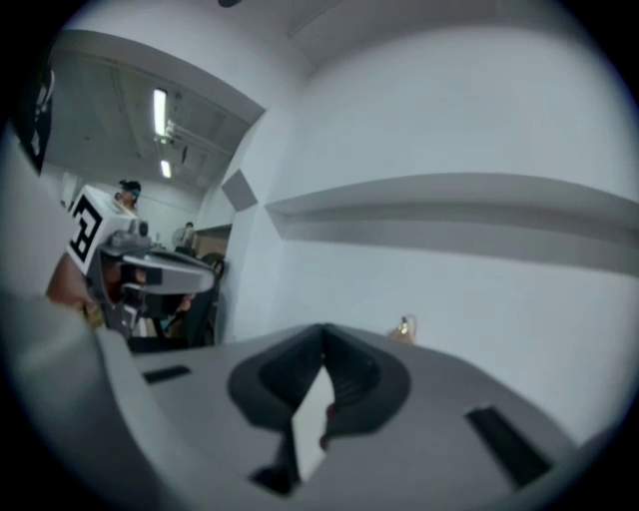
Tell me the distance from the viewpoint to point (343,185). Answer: about 410 mm
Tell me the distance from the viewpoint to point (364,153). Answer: about 386 mm
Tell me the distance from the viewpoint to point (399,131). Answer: about 325 mm
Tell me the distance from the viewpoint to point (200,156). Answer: about 2614 mm
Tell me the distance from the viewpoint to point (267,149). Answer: about 685 mm
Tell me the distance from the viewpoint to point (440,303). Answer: about 332 mm
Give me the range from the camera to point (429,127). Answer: about 271 mm
